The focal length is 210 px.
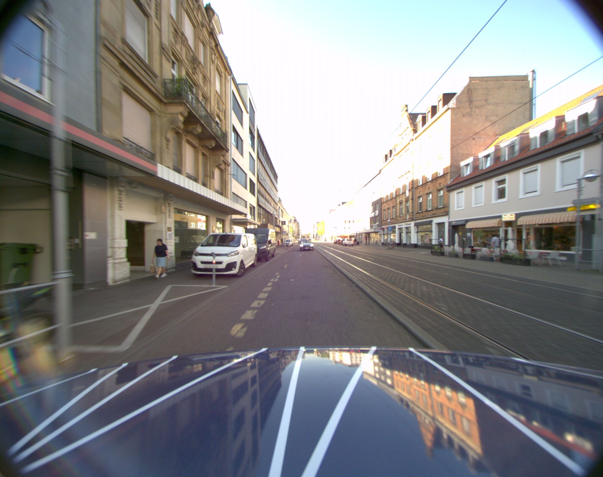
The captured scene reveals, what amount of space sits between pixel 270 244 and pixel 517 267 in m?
15.0

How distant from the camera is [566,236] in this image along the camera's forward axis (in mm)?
17698

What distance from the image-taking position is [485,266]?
12.3 meters

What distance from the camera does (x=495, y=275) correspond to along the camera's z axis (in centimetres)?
875

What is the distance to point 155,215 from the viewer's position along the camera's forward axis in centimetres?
957

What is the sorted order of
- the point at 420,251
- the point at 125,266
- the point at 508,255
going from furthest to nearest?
the point at 420,251
the point at 508,255
the point at 125,266

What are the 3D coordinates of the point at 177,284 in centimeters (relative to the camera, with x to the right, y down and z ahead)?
(-469, 163, 796)

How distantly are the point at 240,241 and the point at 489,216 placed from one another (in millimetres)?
21640

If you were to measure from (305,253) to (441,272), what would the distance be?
598 inches

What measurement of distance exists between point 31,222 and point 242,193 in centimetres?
1695

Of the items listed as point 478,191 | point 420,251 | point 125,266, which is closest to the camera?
point 125,266

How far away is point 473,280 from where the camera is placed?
311 inches

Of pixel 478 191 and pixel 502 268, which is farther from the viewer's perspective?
pixel 478 191

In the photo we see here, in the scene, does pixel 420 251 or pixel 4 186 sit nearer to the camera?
pixel 4 186

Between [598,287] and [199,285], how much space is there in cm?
1388

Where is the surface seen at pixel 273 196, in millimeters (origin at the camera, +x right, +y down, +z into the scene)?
(-5957, -8929, 43158)

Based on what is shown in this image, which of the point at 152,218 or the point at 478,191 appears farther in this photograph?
the point at 478,191

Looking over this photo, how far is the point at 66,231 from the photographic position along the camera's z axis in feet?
19.7

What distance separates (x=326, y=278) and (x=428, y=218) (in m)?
25.5

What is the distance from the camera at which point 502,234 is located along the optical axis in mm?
17343

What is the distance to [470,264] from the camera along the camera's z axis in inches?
527

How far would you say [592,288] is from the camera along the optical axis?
696 centimetres

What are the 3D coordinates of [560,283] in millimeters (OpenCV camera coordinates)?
(9504, 1562, 7813)
